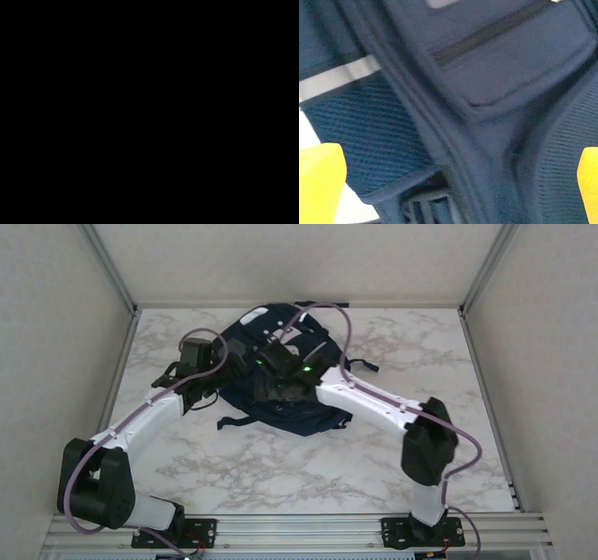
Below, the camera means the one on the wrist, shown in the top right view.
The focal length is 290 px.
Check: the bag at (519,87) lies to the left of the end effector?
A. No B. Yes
A
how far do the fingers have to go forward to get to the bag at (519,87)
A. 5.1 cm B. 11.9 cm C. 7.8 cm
C
